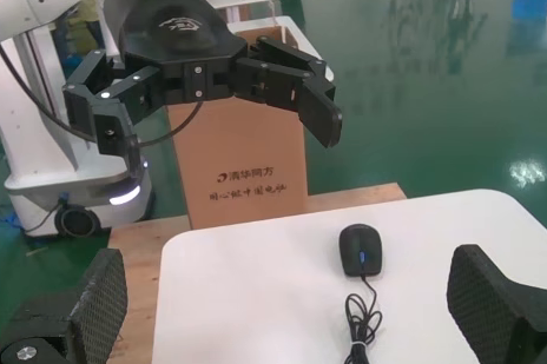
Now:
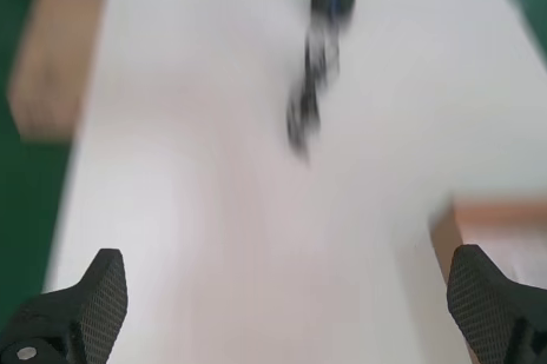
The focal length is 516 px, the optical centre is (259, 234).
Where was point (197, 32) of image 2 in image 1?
[242, 304]
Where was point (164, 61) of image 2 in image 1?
[215, 340]
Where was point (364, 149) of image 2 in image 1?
out of view
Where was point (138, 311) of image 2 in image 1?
out of view
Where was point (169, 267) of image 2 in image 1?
out of view
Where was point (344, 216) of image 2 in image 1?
out of view
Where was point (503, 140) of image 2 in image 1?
out of view
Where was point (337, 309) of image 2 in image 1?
out of view
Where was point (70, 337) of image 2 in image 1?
on the gripper
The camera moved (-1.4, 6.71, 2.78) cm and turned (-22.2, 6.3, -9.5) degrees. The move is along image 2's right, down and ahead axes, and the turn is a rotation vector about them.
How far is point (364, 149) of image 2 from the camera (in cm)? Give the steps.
In image 1: out of view, so can't triangulate
Estimated depth ≈ 56.0 cm
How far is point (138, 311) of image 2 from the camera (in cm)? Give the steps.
In image 1: out of view, so can't triangulate
Estimated depth ≈ 41.4 cm
